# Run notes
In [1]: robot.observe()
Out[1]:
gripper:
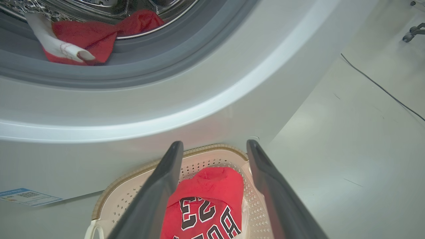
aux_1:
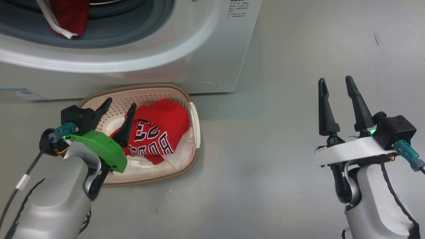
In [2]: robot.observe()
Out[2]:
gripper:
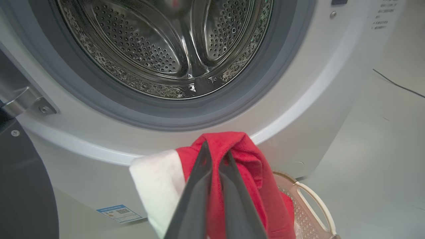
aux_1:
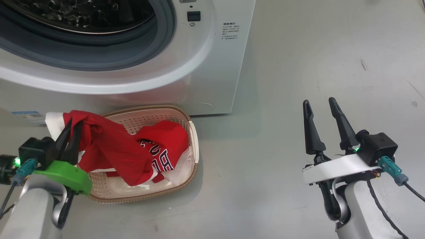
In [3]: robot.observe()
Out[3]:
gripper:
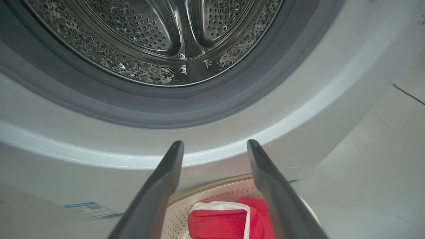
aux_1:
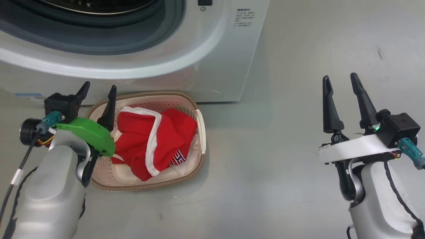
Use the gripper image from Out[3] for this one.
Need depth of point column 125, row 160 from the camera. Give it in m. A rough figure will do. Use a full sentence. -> Point column 125, row 160 appears at a camera distance of 0.19 m.
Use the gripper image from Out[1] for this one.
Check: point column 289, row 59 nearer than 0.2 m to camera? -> Yes
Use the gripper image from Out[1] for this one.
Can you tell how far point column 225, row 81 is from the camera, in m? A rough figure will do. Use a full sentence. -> Relative to the camera, point column 225, row 81 sits at a depth of 0.17 m.
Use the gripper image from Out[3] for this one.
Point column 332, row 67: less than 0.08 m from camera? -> No
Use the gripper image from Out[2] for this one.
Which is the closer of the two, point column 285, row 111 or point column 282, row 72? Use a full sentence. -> Between point column 285, row 111 and point column 282, row 72, the one that comes first in depth is point column 282, row 72.
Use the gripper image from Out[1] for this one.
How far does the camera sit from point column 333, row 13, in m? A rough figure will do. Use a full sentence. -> The camera sees point column 333, row 13 at a depth of 0.12 m.
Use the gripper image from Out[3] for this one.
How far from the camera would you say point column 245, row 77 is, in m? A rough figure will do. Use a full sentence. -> Point column 245, row 77 has a depth from the camera of 0.15 m.
